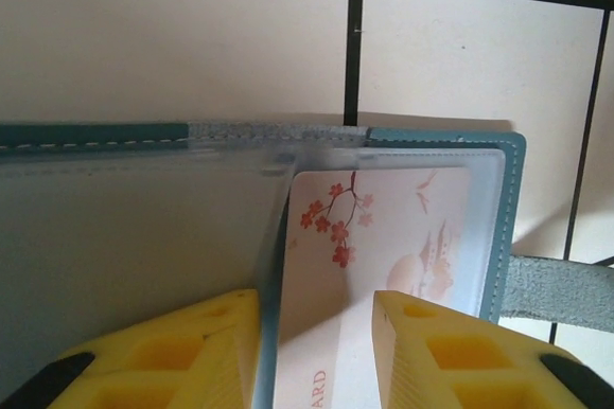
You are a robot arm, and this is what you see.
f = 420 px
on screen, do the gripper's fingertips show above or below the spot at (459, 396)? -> Above.
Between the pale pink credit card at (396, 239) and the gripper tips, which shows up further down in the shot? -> The gripper tips.
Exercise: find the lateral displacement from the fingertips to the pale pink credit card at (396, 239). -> Right 2.1 centimetres.
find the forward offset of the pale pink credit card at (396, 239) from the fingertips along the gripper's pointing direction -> Approximately 1.7 centimetres.
